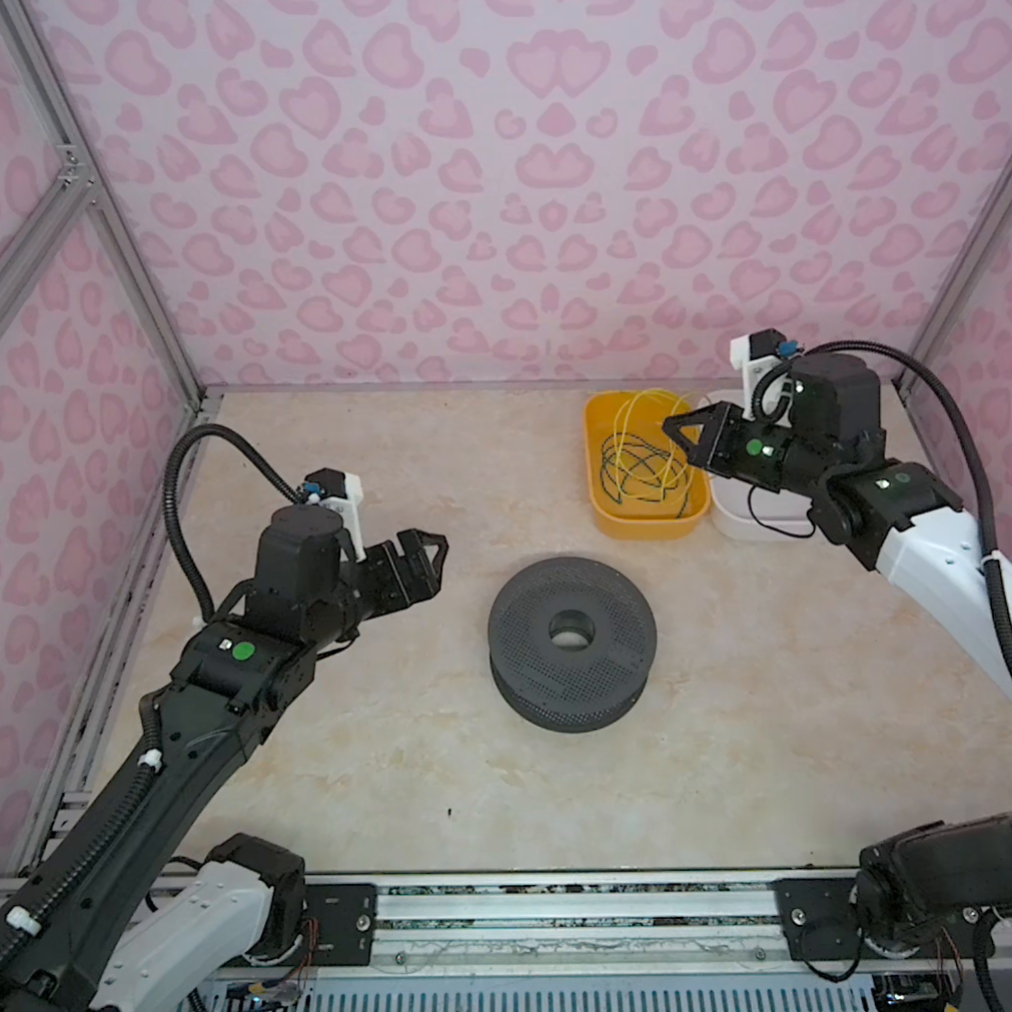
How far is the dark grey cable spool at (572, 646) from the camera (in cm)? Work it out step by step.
Opposite edges: (484, 646), (659, 646)
Actual span ≈ 20.3 cm
Span in pixels = 659 − 484 = 175 px
Focal length ≈ 750 px
Distance = focal length × actual span ÷ span in pixels = 750 × 20.3 ÷ 175 = 87.0 cm
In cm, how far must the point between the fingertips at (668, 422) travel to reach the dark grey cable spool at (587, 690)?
31.1
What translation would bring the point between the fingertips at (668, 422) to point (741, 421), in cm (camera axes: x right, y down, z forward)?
5.0, 0.2, -9.1
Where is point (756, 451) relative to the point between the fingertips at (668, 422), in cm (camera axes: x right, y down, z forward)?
5.7, 3.1, -11.4
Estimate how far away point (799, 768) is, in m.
0.852
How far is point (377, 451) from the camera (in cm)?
115.6
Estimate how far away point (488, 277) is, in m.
1.111
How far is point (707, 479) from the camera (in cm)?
103.0
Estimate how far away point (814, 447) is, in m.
0.648
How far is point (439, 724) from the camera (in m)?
0.883
